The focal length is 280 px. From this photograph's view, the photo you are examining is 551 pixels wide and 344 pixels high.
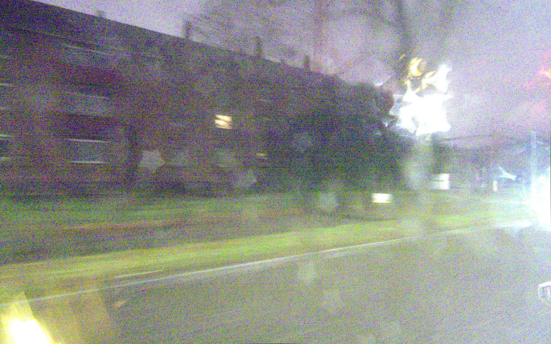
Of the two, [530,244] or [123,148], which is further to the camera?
[123,148]

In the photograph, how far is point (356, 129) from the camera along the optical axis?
47.3 ft

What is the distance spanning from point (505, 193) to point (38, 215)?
35418 mm

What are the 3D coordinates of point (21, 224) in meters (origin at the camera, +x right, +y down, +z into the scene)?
(-5.91, 1.13, 6.53)

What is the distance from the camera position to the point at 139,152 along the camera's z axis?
63.5ft

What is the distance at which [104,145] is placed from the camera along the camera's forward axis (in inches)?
722

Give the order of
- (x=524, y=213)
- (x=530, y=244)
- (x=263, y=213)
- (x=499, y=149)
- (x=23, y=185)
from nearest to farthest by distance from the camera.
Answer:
(x=530, y=244) < (x=263, y=213) < (x=524, y=213) < (x=23, y=185) < (x=499, y=149)

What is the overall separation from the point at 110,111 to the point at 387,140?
1735 cm

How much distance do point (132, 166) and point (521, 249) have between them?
20.1m

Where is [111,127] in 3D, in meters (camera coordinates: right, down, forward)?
(-10.33, -2.82, 17.59)

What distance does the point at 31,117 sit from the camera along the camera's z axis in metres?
16.4

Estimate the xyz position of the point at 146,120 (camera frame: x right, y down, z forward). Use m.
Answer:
(-9.09, -3.58, 19.55)

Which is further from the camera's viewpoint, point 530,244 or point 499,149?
point 499,149

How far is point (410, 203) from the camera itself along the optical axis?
26.8ft

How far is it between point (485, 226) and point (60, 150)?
21.6 metres

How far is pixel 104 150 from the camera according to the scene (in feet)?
60.1

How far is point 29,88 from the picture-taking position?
16.3 m

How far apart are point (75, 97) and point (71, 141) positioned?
2.67 m

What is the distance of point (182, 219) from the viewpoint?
802 centimetres

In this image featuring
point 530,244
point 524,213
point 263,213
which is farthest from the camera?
point 524,213

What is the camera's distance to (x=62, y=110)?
16312mm

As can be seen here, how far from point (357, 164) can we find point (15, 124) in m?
19.1

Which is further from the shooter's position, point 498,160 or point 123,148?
point 498,160
